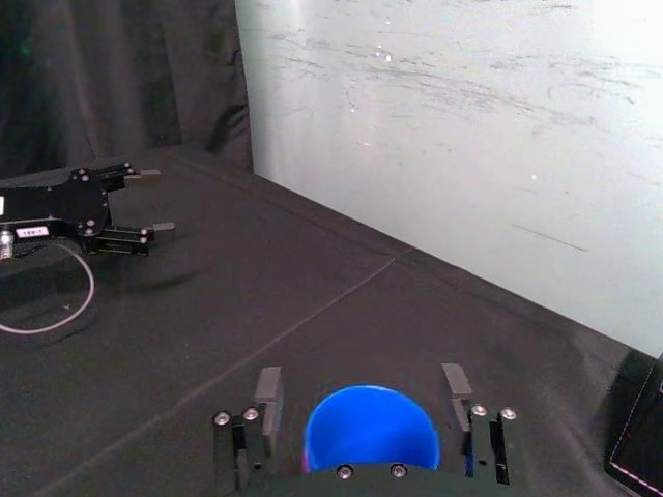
Operator: I want to know how far pixel column 524, row 313 is from the camera. Give it in centimetres. Just the number.
Robot: 42.3
Operator: Relative to the camera, is pixel column 514, row 290 farther off than pixel column 118, row 442?
Robot: Yes
Operator: What's the distance to pixel column 378, row 184 from the camera position (centimetres)? Just the number.
Robot: 88.2
Operator: Which sits further from the lens, pixel column 567, row 443 or pixel column 517, row 256?
Robot: pixel column 517, row 256
Operator: distance camera pixel column 93, row 373
Give it in centimetres. Just the number.
Robot: 33.9
Operator: How far is it from pixel column 567, row 443 over to pixel column 118, row 442 (centimetres)? Just the number.
Robot: 32.5
